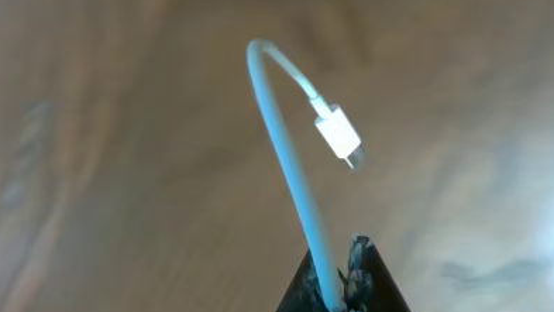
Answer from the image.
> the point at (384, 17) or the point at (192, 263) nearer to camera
point at (384, 17)
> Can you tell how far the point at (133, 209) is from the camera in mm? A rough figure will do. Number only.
273
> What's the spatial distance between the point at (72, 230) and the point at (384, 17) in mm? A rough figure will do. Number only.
226
